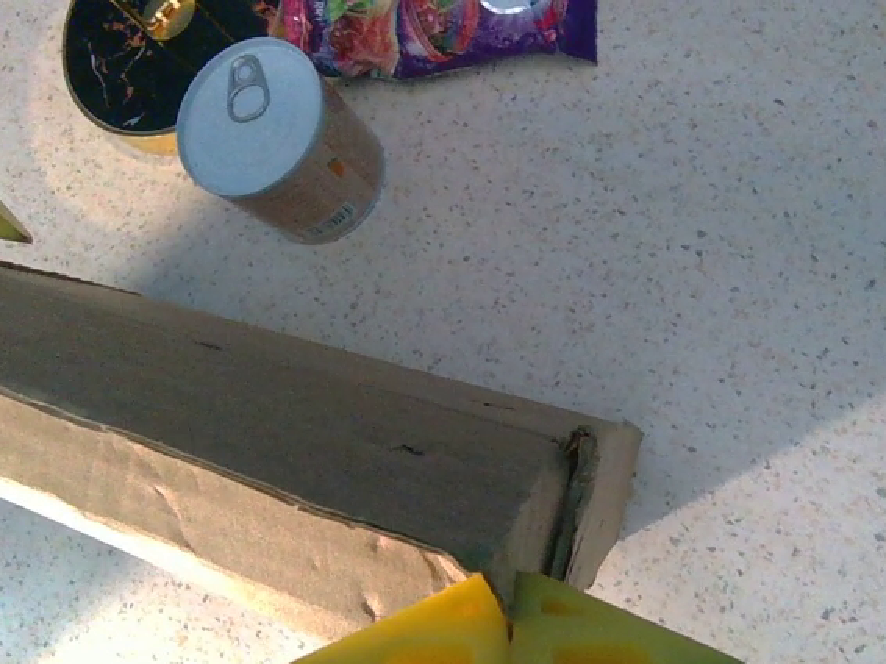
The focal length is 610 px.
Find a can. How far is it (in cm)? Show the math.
Location: (282, 141)
Endpoints: (227, 199), (335, 91)
Size in pixels = sqrt((335 - 227)**2 + (199 - 91)**2) = 153 px
Real size ~ 6.8 cm
Depth = focal length * real size / size in pixels = 610 * 6.8 / 153 = 27.1 cm
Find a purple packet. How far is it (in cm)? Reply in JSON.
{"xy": [438, 35], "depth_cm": 29.6}
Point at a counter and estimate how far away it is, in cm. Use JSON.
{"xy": [782, 235], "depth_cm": 26.4}
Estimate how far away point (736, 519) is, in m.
0.251
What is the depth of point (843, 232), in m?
0.258
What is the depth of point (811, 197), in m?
0.263
